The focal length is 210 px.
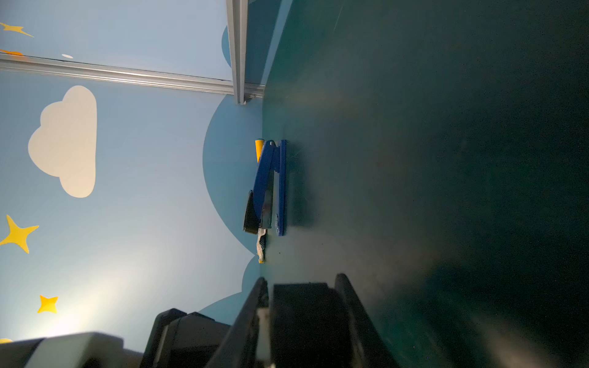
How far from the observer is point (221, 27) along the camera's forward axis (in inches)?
17.52

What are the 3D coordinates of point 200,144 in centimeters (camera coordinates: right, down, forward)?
(-33.0, -7.6, 70.8)

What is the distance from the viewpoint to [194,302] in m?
0.715

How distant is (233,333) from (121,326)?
918mm

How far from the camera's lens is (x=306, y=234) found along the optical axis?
8.80 inches

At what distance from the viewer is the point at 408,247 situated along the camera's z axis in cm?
8.9

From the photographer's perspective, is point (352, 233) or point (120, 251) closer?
point (352, 233)

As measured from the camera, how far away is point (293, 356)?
6.0 centimetres

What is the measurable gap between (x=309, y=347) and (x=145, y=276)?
84.1 cm

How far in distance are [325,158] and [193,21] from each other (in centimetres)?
44.6

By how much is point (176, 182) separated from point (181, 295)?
1.188ft

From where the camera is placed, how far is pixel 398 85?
9.6cm

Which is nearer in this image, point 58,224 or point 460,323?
point 460,323

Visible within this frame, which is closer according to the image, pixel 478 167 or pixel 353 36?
pixel 478 167

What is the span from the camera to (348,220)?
13.8cm

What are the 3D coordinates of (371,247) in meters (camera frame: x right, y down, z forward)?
(0.042, 0.041, 0.114)

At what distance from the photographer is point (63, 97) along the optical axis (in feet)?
2.012
